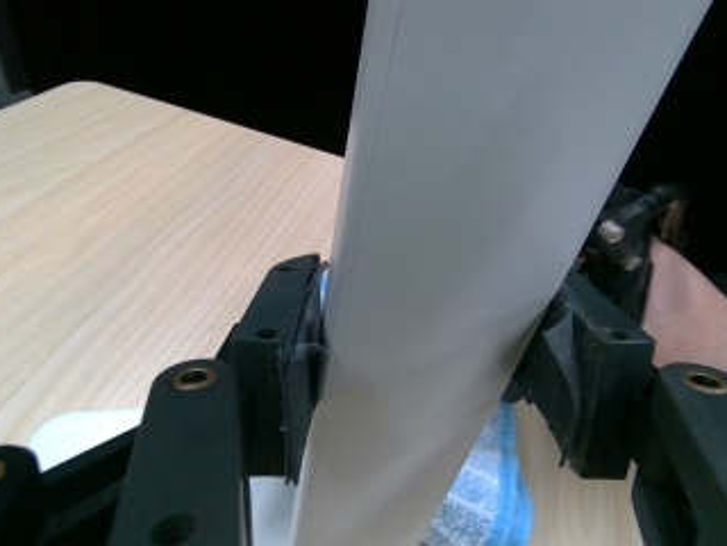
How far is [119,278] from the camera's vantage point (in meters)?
0.328

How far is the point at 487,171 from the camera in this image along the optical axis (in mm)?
71

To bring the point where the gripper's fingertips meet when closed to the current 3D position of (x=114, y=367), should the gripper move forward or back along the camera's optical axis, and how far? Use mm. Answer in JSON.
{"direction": "forward", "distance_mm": 165}

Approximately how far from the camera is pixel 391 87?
0.064 meters

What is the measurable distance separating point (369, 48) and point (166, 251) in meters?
0.323

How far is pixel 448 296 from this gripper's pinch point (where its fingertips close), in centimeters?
3.0

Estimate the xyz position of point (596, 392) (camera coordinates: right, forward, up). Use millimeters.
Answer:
(36, 75, -19)

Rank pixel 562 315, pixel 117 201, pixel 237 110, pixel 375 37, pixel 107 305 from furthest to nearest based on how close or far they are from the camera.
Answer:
pixel 237 110, pixel 117 201, pixel 107 305, pixel 562 315, pixel 375 37

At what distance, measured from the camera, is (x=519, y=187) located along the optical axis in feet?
0.237

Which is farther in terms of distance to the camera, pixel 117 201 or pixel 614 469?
pixel 117 201

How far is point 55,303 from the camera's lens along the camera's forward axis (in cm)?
30.5

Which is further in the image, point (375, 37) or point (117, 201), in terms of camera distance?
point (117, 201)

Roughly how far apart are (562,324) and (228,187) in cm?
37.9

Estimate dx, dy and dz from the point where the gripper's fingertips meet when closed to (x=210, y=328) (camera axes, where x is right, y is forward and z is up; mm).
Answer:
(-108, 195, -27)

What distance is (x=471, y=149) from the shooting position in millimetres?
69

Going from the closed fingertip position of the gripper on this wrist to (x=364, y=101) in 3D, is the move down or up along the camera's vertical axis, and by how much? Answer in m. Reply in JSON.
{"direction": "up", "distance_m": 0.031}

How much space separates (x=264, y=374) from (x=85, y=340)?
10.21 inches

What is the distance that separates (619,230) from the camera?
0.551 feet

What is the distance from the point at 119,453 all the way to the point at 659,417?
7.5 centimetres

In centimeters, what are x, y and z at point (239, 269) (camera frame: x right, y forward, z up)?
(-8.7, 35.2, 0.3)

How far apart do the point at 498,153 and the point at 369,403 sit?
2.14 inches

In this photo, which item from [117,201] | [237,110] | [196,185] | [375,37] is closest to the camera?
[375,37]

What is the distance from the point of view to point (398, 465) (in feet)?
0.387

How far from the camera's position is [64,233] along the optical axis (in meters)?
0.352

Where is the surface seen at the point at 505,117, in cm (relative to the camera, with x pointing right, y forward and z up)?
(1.9, 6.6, 2.1)

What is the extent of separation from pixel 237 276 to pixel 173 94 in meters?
1.087
